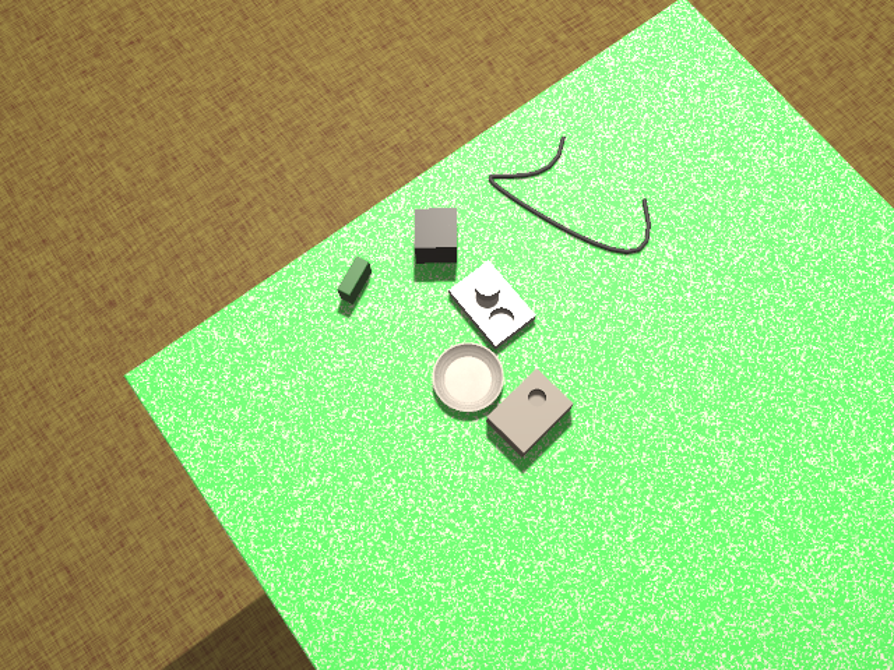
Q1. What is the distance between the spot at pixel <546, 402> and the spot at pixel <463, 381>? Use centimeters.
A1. 11.0 cm.

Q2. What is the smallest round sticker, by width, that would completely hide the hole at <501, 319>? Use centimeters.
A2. 3.2 cm.

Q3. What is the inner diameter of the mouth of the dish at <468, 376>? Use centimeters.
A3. 8.3 cm.

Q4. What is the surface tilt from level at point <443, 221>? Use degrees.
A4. 0°.

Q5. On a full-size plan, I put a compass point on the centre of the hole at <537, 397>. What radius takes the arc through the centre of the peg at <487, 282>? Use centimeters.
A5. 15.5 cm.

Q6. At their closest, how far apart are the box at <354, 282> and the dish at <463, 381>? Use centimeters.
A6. 13.3 cm.

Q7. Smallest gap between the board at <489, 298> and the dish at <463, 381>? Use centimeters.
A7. 0.8 cm.

